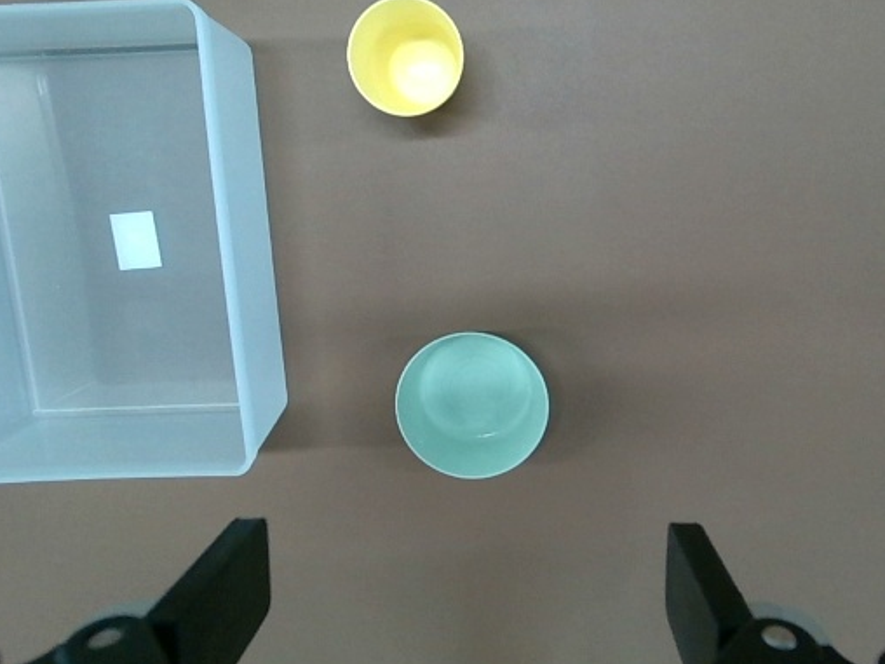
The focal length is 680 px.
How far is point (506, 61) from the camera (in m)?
0.522
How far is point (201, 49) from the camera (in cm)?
42.8
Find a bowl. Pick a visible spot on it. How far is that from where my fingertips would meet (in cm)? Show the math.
Where the fingertips would meet: at (471, 533), depth ≈ 16.4 cm
Bowl: at (471, 405), depth ≈ 57.6 cm
Ahead = object depth − fingertip depth = 57.6 − 16.4 = 41.2 cm
Right of the fingertips ≈ -2.6 cm
Down from the fingertips ≈ 4.6 cm
Distance = √(ahead² + right² + down²) = √(41.2² + (-2.6)² + 4.6²) = 41.5 cm
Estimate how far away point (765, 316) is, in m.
0.558
